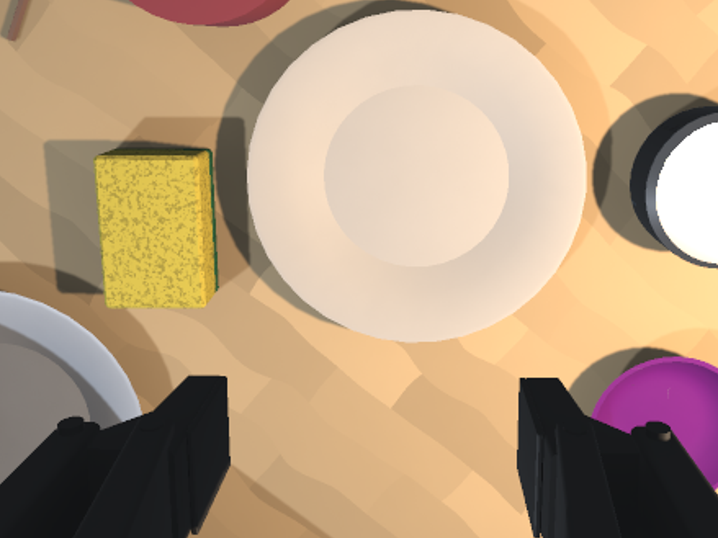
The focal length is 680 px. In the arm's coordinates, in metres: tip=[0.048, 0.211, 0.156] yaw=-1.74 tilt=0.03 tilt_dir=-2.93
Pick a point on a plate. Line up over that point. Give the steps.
Plate: pixel (416, 175)
Going straight down, the gripper lands at: (395, 192)
Error right in the picture ~ 0.012 m
Error up in the picture ~ 0.009 m
Picture right, in the arm's axes = (cos(yaw), sin(yaw)) = (cos(-1.74), sin(-1.74)) = (-0.168, -0.986)
Picture up, in the arm's axes = (-sin(yaw), cos(yaw)) = (0.986, -0.168)
Move = error right * picture right + error up * picture up = 0.012 * (-0.168, -0.986) + 0.009 * (0.986, -0.168) = (0.007, -0.013) m
Goal = tip + move = (0.048, 0.211) + (0.007, -0.013) = (0.055, 0.198) m
Distance to move = sqrt(0.007**2 + (-0.013)**2) = 0.015 m
Lined up before moving (within 0.02 m)? 0.015 < 0.02, so yes
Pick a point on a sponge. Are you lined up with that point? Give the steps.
Sponge: pixel (157, 228)
Going straight down, the gripper lands at: (395, 192)
Error right in the picture ~ -0.126 m
Error up in the picture ~ -0.015 m
Picture right, in the arm's axes = (cos(yaw), sin(yaw)) = (cos(-1.74), sin(-1.74)) = (-0.168, -0.986)
Picture up, in the arm's axes = (-sin(yaw), cos(yaw)) = (0.986, -0.168)
Move = error right * picture right + error up * picture up = -0.126 * (-0.168, -0.986) + (-0.015) * (0.986, -0.168) = (0.006, 0.127) m
Goal = tip + move = (0.048, 0.211) + (0.006, 0.127) = (0.054, 0.338) m
Distance to move = sqrt(0.006**2 + 0.127**2) = 0.127 m
Lined up (within 0.02 m)? 0.127 >= 0.02, so no
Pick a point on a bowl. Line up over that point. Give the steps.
Bowl: pixel (687, 407)
Going straight down, the gripper lands at: (395, 192)
Error right in the picture ~ 0.177 m
Error up in the picture ~ -0.132 m
Picture right, in the arm's axes = (cos(yaw), sin(yaw)) = (cos(-1.74), sin(-1.74)) = (-0.168, -0.986)
Picture up, in the arm's axes = (-sin(yaw), cos(yaw)) = (0.986, -0.168)
Move = error right * picture right + error up * picture up = 0.177 * (-0.168, -0.986) + (-0.132) * (0.986, -0.168) = (-0.160, -0.152) m
Goal = tip + move = (0.048, 0.211) + (-0.160, -0.152) = (-0.112, 0.059) m
Distance to move = sqrt((-0.160)**2 + (-0.152)**2) = 0.221 m
Lined up before moving (within 0.02 m)? 0.221 >= 0.02, so no
